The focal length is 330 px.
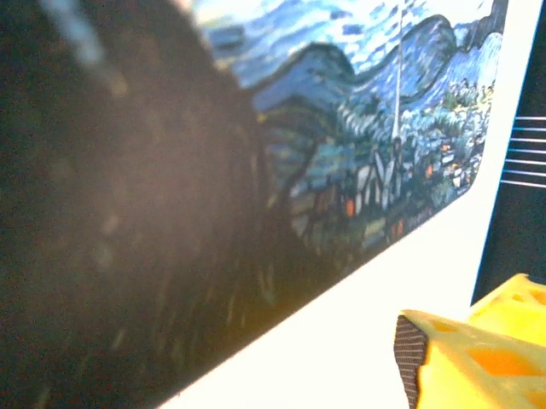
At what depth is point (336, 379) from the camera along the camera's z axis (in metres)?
0.233

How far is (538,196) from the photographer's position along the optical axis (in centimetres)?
53.8

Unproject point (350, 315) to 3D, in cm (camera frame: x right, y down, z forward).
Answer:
(5.4, 7.8, 23.0)

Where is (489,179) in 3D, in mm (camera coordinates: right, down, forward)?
(306, -35, 465)

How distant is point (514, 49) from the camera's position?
1.427ft

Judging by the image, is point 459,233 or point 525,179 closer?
point 459,233

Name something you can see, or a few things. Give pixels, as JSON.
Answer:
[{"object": "box", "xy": [357, 128]}]

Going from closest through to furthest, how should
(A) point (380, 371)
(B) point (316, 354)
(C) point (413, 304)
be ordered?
(B) point (316, 354)
(A) point (380, 371)
(C) point (413, 304)

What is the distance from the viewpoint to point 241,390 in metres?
0.161

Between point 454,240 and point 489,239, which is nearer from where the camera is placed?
point 454,240

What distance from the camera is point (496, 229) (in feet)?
1.879

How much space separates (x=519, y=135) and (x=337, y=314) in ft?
1.785

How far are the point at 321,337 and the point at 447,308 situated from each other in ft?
0.999

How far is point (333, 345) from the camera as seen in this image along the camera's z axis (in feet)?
0.726

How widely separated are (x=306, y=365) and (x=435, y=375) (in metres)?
0.145

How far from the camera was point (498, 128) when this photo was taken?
17.65 inches

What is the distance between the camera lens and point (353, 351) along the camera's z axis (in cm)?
24.5
